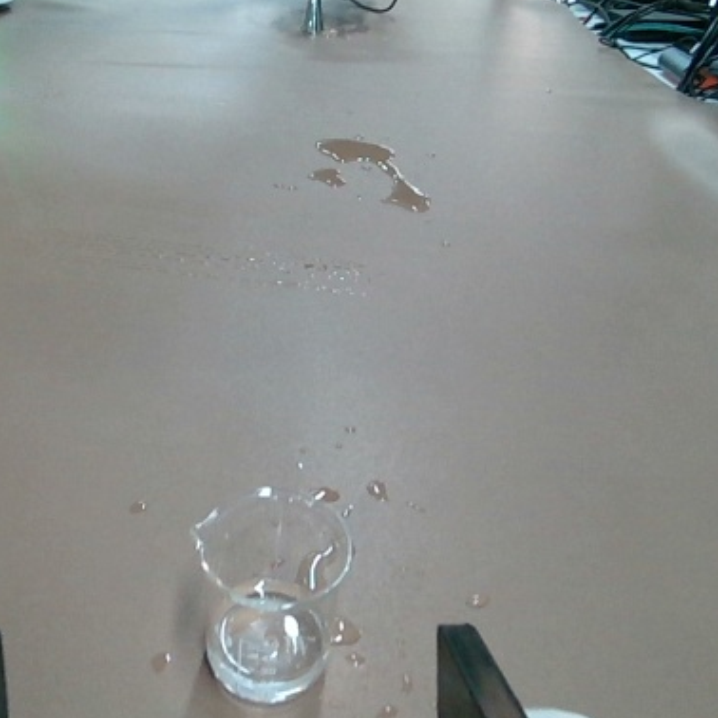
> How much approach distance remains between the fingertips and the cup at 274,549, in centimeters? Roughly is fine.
approx. 15 cm
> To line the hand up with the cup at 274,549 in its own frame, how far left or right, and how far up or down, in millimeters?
right: 13 mm, down: 35 mm
